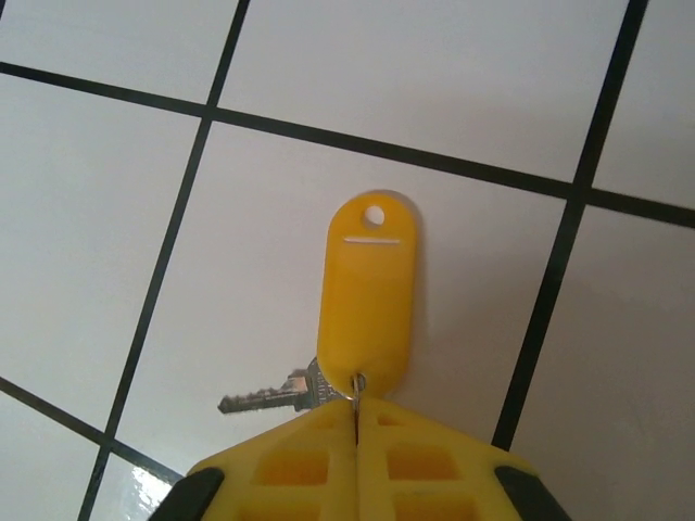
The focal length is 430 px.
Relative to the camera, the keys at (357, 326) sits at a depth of 10.4 centimetres.
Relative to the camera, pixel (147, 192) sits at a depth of 12.8 centimetres.
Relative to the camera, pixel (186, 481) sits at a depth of 6.1 centimetres.
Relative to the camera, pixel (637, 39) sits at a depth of 9.3 centimetres.
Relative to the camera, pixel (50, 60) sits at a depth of 14.4 centimetres.
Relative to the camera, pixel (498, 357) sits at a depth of 9.6 centimetres.
